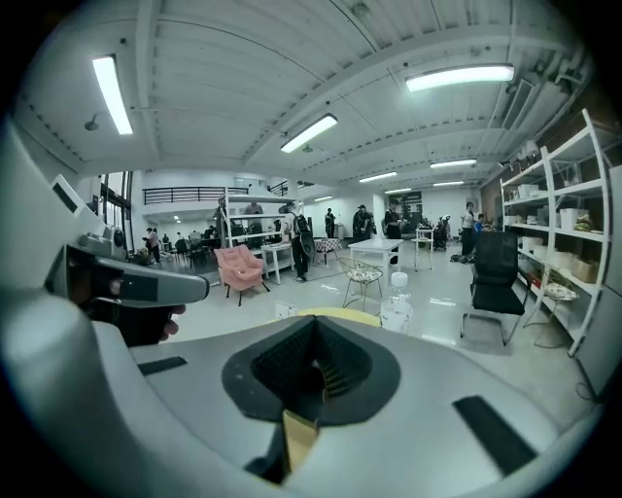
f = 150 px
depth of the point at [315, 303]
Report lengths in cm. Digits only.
211.1
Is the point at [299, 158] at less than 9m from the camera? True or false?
True
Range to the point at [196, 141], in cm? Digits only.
203.7
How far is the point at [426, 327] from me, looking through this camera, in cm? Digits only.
125.8
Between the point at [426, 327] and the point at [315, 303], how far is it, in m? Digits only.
1.483
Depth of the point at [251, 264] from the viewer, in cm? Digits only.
254.6
